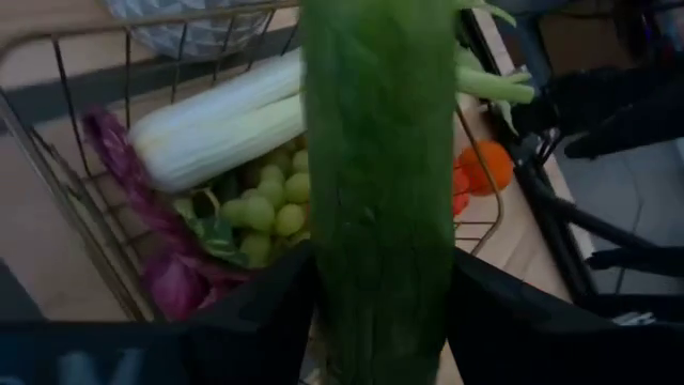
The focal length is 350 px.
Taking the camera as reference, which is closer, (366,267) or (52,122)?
(366,267)

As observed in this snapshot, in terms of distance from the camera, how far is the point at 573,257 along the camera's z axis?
0.652m

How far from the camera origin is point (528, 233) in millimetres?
597

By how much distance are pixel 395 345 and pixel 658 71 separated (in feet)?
1.569

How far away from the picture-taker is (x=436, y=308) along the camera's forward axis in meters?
0.087

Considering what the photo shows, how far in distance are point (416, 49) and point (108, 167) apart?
19.2 centimetres

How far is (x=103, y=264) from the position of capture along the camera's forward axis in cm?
23.2

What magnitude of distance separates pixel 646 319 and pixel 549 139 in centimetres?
33.7

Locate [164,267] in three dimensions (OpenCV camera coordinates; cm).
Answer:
(-11.2, 4.5, 21.4)

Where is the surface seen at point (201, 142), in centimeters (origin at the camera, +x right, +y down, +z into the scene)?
(-8.4, -3.1, 20.4)

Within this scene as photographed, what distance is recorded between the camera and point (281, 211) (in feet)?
0.671

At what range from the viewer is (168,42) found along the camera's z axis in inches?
10.43

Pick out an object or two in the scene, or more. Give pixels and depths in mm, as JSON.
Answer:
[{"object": "green cucumber", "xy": [374, 160], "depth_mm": 74}, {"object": "leek", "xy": [219, 129], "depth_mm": 208}]

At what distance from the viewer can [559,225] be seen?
2.096 feet

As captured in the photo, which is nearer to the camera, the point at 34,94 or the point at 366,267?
the point at 366,267

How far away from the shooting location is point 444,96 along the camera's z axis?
2.85 inches

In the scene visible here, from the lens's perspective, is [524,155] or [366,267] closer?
[366,267]

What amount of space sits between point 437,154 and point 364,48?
2.7 centimetres
